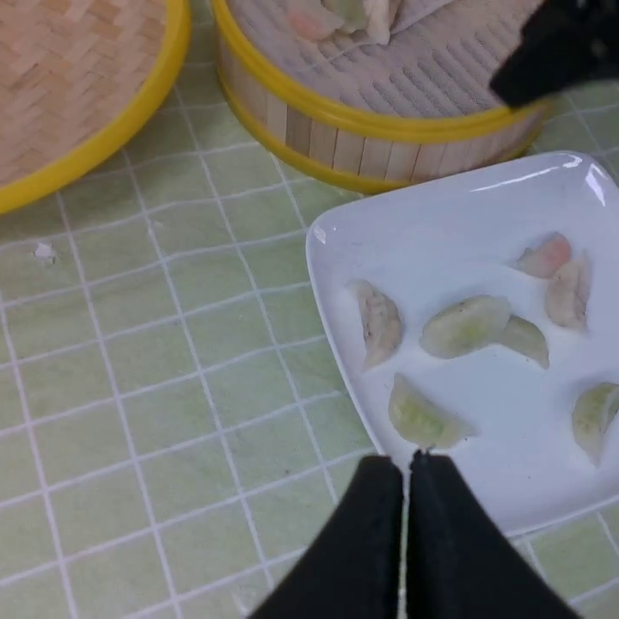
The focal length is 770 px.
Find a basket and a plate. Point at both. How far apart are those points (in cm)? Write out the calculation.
Basket: at (371, 151), depth ≈ 50.2 cm
Plate: at (428, 239), depth ≈ 52.0 cm
Offset across the image ≈ 6.7 cm
Depth offset = 52.0 − 50.2 = 1.8 cm
Distance = √(offset across the image² + depth offset²) = √(6.7² + 1.8²) = 6.9 cm
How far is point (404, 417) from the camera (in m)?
0.450
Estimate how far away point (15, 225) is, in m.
0.486
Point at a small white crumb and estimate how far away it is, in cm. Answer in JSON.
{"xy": [46, 256], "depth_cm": 47.9}
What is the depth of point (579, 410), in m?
0.469
